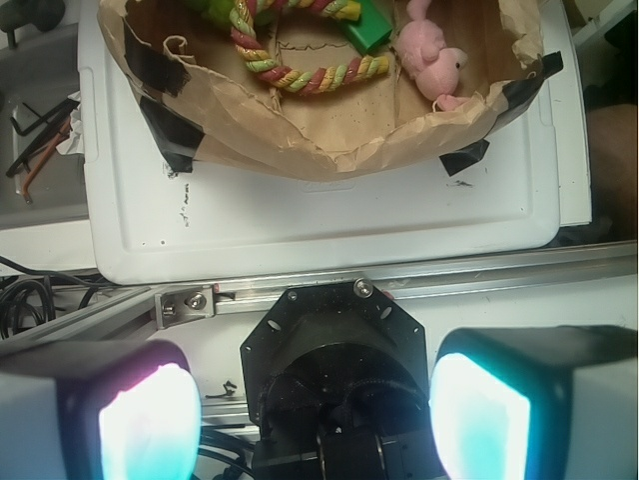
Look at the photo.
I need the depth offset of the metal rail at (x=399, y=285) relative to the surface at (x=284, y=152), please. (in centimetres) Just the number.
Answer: 12.3
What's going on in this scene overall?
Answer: A gripper with two glowing fingers is looking down at a workspace with metal rails and a black mount. Beyond them, an open brown paper container patched with black tape sits on a white plastic surface and holds a few colorful toys. Cables and hand tools lie off to the left.
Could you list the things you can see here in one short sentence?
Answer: I can see a brown paper bag holding a rope ring, a pink plush toy and a green block, along with a white plastic lid, metal rails, cables, some tools and a gripper.
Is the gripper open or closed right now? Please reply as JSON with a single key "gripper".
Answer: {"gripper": "open"}
